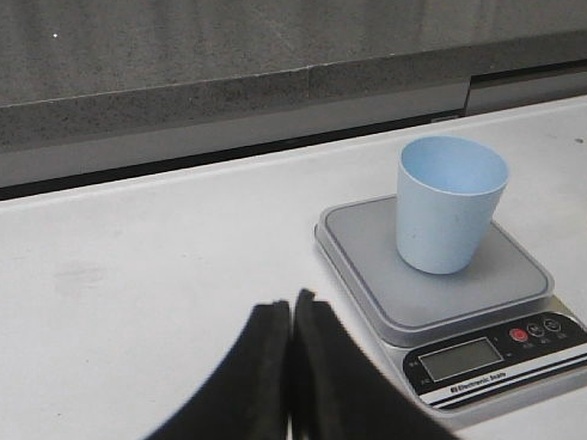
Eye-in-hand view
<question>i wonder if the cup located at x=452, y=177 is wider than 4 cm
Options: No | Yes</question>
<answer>Yes</answer>
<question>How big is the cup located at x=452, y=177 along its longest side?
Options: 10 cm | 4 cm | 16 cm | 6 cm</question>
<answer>10 cm</answer>
